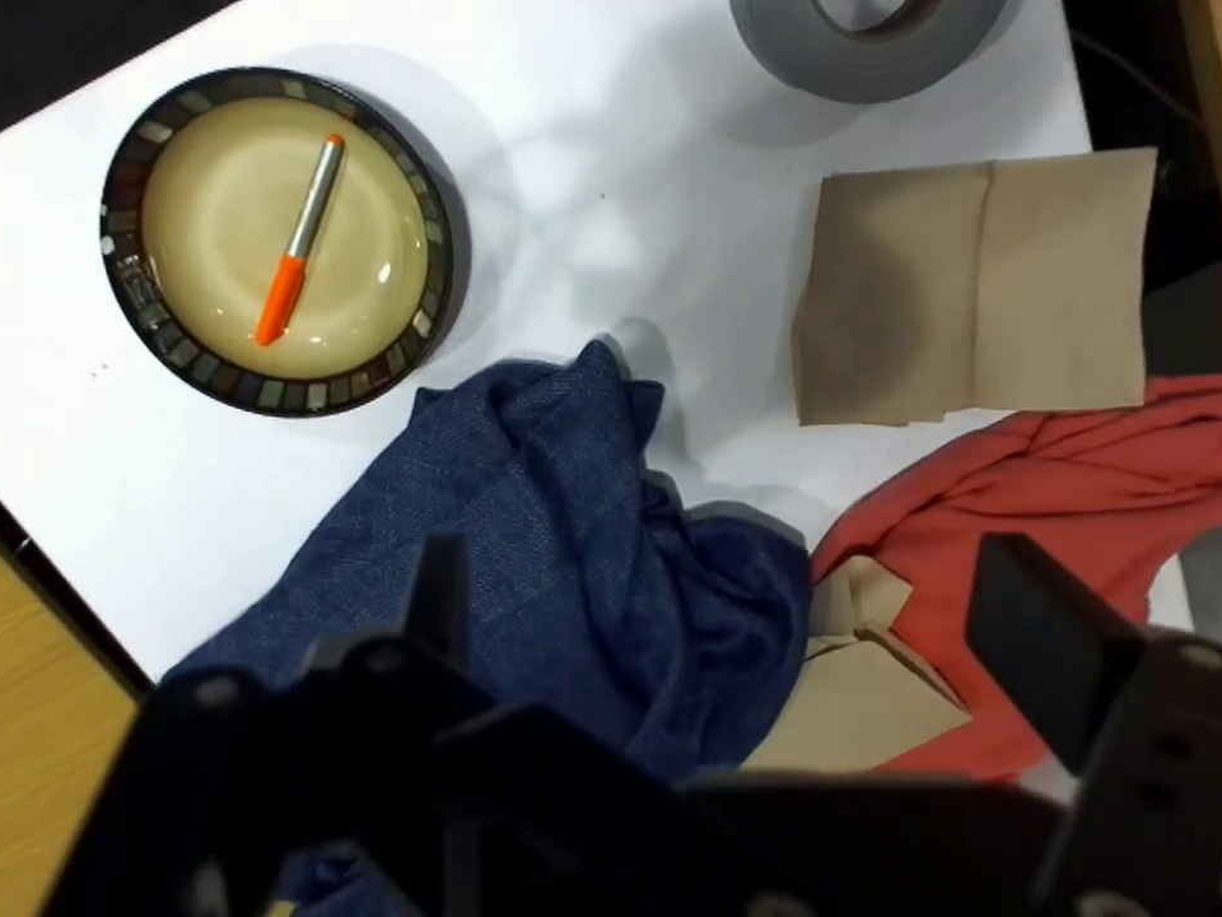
Prompt: With the gripper camera view in mind, would the bowl at <209, 218> be wider than 37 cm? (yes/no)
Response: no

Prompt: With respect to the bowl at <209, 218>, what is the relative position of the pen at <299, 243> along the camera's left/right, up/down and forward/back axes?
Response: 5.3 cm to the right, 1.4 cm down and 0.8 cm forward

